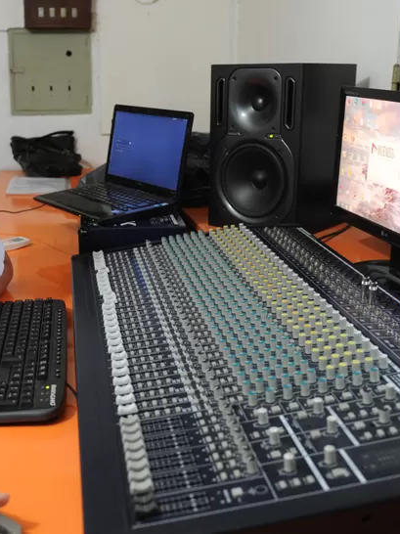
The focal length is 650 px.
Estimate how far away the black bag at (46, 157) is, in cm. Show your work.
Endpoints: (12, 155), (80, 155)
Real span: about 26.9 cm
Span in pixels = 80 - 12 = 68 px
Distance = focal length * real span / span in pixels = 650 * 26.9 / 68 = 257.1 cm
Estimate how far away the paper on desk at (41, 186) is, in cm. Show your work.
Endpoints: (7, 184), (69, 187)
Real span: about 22.7 cm
Span in pixels = sqrt((69 - 7)^2 + (187 - 184)^2) = 62 px
Distance = focal length * real span / span in pixels = 650 * 22.7 / 62 = 238.0 cm
